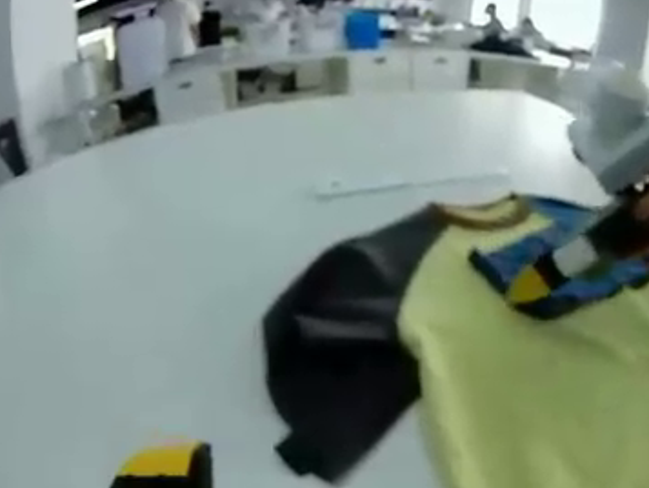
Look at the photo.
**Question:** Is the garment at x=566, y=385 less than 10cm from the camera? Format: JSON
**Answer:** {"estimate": false}

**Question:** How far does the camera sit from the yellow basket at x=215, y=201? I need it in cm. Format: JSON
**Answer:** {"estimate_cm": null}

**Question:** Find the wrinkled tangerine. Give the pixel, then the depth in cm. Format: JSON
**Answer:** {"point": null, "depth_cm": null}

